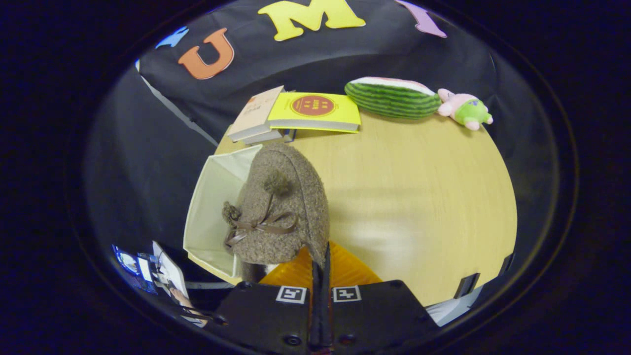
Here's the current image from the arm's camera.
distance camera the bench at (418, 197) 32.1cm
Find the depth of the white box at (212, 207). 35.4cm
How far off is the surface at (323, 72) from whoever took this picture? 53.1cm
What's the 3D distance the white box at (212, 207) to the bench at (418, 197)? 51.2cm
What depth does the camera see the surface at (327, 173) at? 41.7cm
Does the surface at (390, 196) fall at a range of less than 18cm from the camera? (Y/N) N
